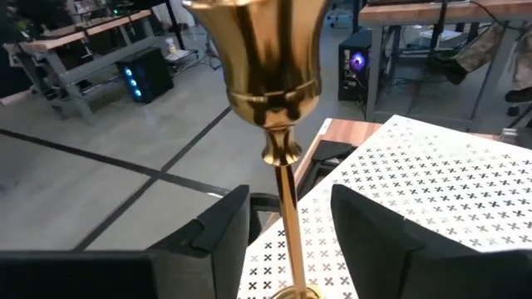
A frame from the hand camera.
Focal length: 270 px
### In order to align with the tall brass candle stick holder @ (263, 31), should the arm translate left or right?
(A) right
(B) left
(B) left

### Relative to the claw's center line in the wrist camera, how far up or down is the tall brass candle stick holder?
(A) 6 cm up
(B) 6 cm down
(A) 6 cm up

